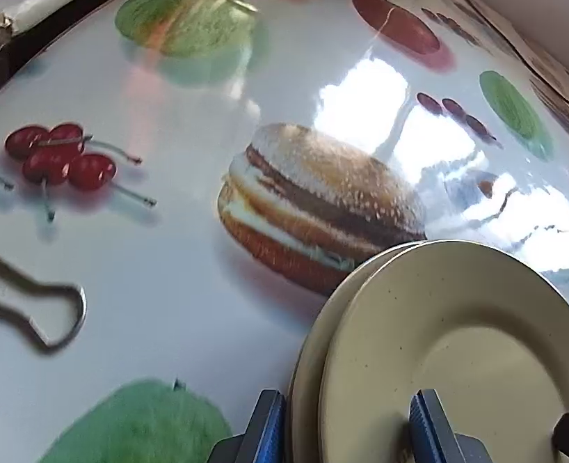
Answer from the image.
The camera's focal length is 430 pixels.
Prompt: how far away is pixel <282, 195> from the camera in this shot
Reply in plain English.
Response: About 0.173 m from the camera.

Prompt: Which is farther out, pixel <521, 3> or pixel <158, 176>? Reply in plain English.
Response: I'd go with pixel <521, 3>.

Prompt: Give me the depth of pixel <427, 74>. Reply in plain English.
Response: The depth is 0.280 m.

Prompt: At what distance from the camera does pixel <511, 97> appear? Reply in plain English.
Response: The depth is 0.333 m.

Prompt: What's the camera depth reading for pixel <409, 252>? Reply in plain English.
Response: Roughly 0.136 m from the viewpoint.

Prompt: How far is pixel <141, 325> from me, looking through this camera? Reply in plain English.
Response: Roughly 0.126 m.

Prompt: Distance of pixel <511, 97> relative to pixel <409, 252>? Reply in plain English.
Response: About 0.285 m apart.

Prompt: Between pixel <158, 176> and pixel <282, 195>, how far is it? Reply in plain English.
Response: About 0.050 m apart.

